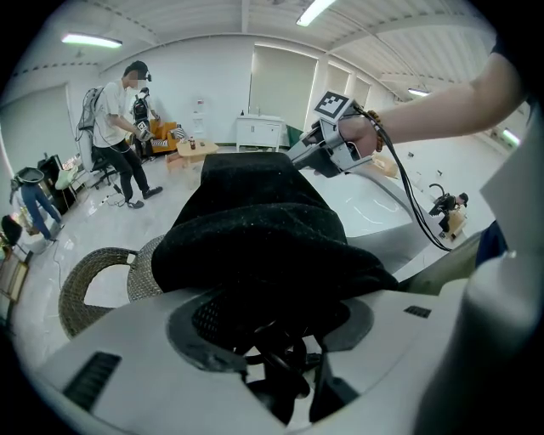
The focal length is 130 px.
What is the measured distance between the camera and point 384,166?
82.00 inches

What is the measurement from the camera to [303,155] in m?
0.268

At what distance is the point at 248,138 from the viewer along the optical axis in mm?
2682

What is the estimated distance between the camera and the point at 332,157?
0.225 meters

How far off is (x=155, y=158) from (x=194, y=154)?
2.032 meters

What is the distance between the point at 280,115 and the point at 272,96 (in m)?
0.518

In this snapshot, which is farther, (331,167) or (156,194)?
(156,194)

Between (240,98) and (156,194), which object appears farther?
(240,98)

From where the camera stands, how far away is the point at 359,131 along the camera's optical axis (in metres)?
0.180

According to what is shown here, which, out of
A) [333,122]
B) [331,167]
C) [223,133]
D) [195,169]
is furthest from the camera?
[223,133]

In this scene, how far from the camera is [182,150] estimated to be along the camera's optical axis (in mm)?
1352

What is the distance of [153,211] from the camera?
1.178m

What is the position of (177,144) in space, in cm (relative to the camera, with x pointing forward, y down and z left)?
(154.3, -105.9, 138.3)

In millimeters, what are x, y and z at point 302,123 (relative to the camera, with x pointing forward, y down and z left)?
(3091, -2567, -918)

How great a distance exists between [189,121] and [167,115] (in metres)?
0.626

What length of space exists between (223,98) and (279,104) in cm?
136.2

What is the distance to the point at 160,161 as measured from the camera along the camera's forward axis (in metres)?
2.109

